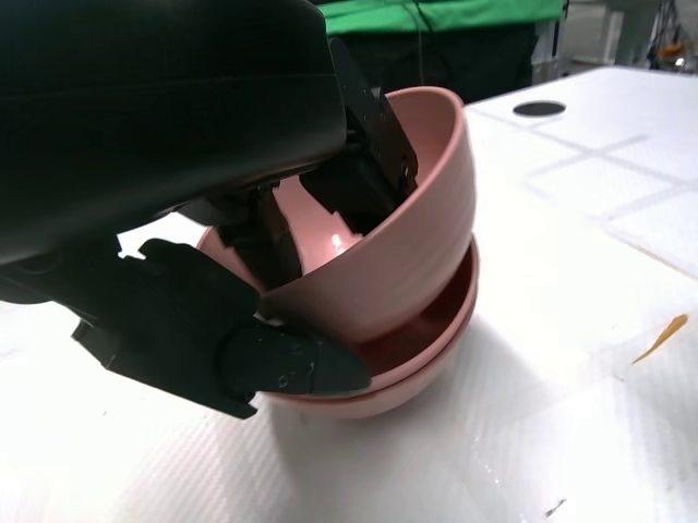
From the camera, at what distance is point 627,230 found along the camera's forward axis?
0.961ft

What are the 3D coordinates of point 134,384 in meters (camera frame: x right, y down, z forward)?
(-0.125, 0.070, 0.244)

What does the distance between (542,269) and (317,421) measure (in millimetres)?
167

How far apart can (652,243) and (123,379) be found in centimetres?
33.7

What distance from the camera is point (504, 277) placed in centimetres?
27.2

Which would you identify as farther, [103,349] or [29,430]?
[29,430]

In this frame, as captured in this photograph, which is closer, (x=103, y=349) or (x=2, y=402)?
(x=103, y=349)

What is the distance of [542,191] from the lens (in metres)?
0.358

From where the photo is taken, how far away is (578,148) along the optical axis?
41.7cm

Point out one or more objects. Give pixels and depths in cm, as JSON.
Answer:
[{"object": "top bowl", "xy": [420, 228], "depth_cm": 12.0}]

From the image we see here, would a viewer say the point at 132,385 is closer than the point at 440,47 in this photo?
Yes

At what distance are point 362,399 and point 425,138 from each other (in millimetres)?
113

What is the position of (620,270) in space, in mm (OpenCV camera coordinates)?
(160, 6, 260)

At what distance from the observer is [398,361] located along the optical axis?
0.160 meters

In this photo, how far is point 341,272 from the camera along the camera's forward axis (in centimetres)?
11.5

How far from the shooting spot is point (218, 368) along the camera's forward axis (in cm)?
10.2

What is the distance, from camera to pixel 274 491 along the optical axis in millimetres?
179

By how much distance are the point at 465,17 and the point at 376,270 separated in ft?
2.883
